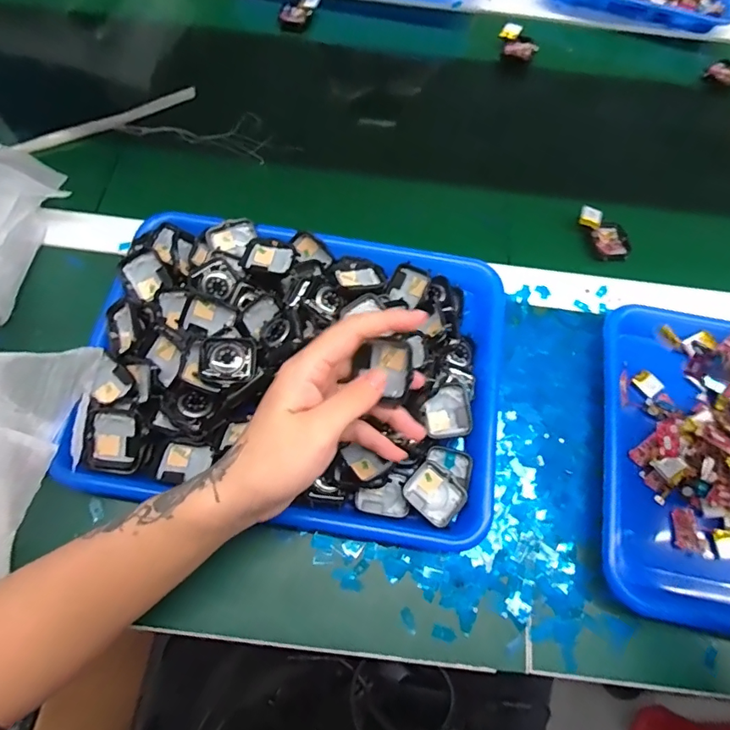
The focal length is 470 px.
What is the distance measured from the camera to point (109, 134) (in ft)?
1.65

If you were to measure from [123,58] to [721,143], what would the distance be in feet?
3.81

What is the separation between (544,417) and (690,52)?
0.57 meters

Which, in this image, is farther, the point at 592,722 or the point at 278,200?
the point at 592,722

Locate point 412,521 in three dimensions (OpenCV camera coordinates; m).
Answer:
(0.036, 0.118, 0.358)

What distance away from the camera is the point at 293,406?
265mm

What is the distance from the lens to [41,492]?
32.5 cm

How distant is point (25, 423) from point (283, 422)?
0.740ft

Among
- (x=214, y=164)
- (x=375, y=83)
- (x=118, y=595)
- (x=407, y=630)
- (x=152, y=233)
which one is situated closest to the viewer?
(x=118, y=595)

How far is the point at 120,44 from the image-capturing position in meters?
0.79

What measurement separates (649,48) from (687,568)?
63.8 centimetres

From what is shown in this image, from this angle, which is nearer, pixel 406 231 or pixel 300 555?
pixel 300 555

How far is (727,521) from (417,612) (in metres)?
0.26

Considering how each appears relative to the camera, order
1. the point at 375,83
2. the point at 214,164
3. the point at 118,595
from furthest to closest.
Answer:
the point at 375,83
the point at 214,164
the point at 118,595

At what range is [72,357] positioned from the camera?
1.147ft

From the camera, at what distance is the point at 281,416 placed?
0.26 metres

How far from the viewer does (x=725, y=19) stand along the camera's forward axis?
582 mm

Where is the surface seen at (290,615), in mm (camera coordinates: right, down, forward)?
(-54, 181, 343)

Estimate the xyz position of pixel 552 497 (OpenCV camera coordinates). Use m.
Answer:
(0.151, 0.107, 0.381)

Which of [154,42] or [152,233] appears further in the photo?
[154,42]

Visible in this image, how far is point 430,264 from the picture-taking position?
432mm

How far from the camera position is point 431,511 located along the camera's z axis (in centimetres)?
35.6

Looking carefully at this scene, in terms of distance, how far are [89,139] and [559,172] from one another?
2.162 ft
